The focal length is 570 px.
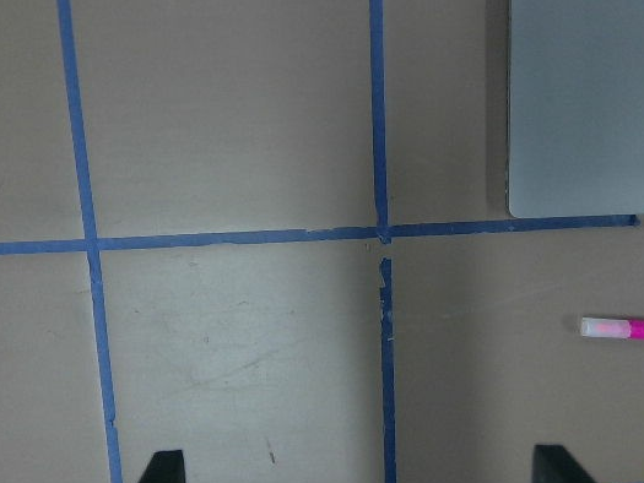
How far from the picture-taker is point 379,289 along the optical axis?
474mm

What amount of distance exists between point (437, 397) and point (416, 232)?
0.476ft

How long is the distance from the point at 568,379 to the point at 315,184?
0.890 feet

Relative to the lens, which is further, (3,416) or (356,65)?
(3,416)

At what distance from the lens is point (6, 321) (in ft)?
1.56

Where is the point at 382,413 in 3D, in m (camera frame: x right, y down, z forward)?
(0.052, 0.149, 0.489)

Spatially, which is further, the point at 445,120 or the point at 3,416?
the point at 3,416

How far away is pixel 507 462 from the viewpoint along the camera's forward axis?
0.50 metres

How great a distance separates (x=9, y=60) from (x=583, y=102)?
1.477ft

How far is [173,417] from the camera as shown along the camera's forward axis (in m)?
0.49

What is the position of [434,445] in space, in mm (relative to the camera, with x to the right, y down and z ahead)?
(98, 178, 494)

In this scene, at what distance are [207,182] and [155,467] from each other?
348 millimetres

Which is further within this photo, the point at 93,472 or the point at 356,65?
the point at 93,472

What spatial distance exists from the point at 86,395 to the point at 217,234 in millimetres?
183

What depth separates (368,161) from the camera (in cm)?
46.0

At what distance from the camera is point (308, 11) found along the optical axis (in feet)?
1.46

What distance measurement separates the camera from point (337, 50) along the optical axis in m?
0.45

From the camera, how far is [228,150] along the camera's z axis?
0.46 metres

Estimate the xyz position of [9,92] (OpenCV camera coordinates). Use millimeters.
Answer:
(-249, -119, 451)

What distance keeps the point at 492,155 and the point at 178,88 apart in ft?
0.84

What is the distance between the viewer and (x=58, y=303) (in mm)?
474
